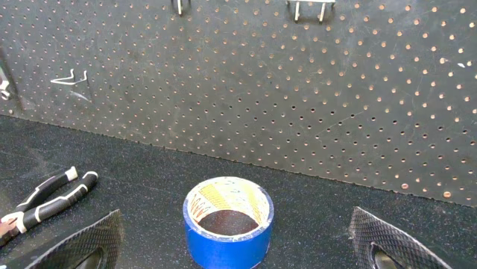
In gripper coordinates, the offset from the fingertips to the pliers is 24.0 cm left, 13.6 cm down and 12.8 cm forward.
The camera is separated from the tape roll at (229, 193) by 29.8 cm.
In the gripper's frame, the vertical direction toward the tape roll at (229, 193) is down.
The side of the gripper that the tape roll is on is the left.
